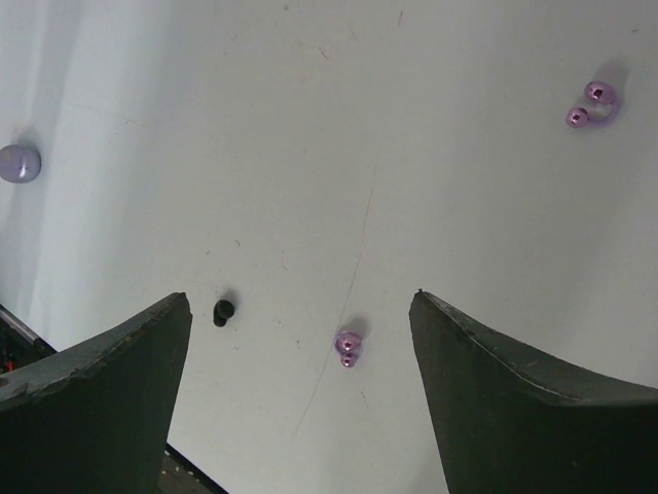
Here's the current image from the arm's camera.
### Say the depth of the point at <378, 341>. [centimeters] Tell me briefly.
The point at <378, 341> lies at roughly 36.6 centimeters from the camera.

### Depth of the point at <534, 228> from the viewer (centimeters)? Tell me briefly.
Along the camera's viewing axis, the point at <534, 228> is 31.5 centimeters out.

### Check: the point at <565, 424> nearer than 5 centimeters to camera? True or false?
False.

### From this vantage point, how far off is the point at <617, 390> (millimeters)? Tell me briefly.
The range from the camera to the point at <617, 390> is 71 millimeters.

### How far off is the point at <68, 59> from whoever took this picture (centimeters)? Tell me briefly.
The distance between the lens and the point at <68, 59> is 50.0 centimeters.

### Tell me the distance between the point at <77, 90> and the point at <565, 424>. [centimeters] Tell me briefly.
The point at <77, 90> and the point at <565, 424> are 58.1 centimeters apart.

